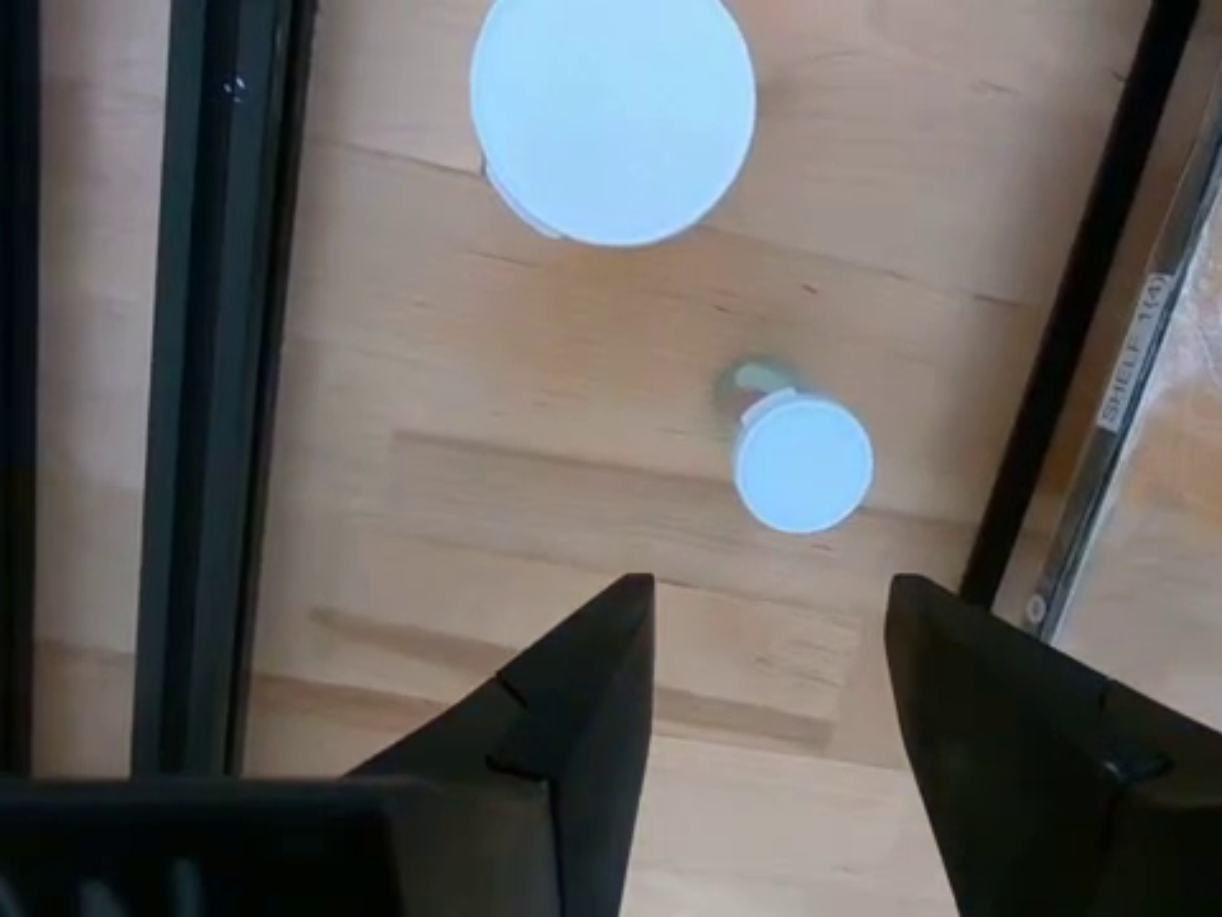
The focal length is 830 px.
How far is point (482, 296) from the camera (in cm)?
20.1
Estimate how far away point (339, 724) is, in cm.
23.3
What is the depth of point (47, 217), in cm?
18.6
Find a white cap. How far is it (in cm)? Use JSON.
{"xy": [614, 87], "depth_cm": 12.8}
